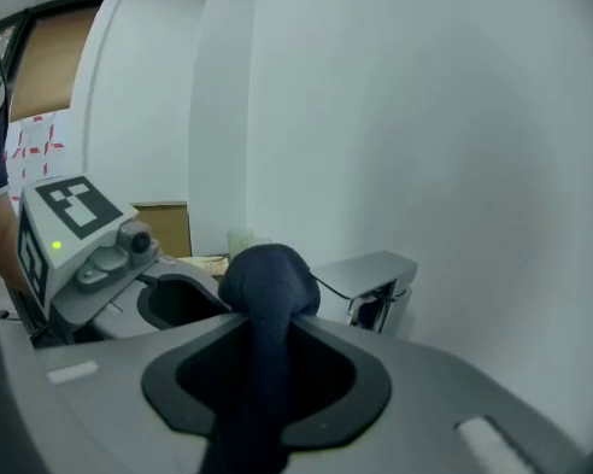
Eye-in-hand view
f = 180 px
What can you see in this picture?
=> A dark blue fabric-like item is in my gripper in front of a plain pale wall, with another gripper-like device bearing black-and-white square markers on the left and a cardboard-coloured object behind it.
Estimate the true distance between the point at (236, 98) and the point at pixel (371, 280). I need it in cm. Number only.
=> 65.5
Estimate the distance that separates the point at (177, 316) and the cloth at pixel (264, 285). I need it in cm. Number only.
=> 9.5
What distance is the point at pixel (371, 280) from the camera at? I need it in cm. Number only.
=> 11.8
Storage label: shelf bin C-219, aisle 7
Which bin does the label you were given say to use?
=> Bin C-219
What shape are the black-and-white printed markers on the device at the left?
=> They are square.
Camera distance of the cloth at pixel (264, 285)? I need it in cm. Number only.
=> 10.5
